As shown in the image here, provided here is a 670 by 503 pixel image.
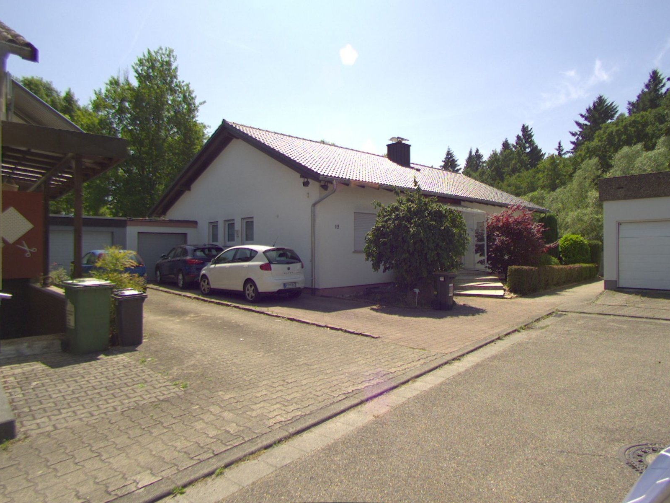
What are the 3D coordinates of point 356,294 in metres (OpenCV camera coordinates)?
(0.67, 1.28, 13.14)

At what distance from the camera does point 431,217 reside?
1076 cm

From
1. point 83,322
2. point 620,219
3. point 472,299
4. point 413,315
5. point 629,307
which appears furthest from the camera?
point 620,219

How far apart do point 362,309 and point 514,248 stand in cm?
895

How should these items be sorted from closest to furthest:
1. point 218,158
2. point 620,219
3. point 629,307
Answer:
point 629,307 → point 620,219 → point 218,158

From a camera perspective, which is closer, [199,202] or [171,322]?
[171,322]

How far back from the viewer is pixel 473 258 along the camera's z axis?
19.4 metres

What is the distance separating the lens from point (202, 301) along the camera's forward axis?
40.2ft

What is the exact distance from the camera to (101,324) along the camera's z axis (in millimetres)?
6331

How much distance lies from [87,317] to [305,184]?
7.84 meters

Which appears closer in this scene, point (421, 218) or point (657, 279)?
point (421, 218)

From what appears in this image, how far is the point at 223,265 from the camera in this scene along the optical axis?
501 inches

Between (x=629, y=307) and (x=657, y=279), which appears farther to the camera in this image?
(x=657, y=279)

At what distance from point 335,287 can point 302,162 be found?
3999 mm

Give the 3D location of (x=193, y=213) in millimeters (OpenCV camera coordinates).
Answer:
(-6846, -1764, 20139)

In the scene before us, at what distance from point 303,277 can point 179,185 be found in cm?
1096

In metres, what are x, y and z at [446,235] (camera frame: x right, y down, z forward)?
(2.87, -0.39, 10.69)

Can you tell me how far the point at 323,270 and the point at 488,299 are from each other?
16.6 feet

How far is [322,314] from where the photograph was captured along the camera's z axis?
980cm

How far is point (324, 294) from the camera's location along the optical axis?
1303cm

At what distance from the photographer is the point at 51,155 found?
8.59 m

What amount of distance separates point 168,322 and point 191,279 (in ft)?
20.2

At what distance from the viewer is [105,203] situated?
99.0ft
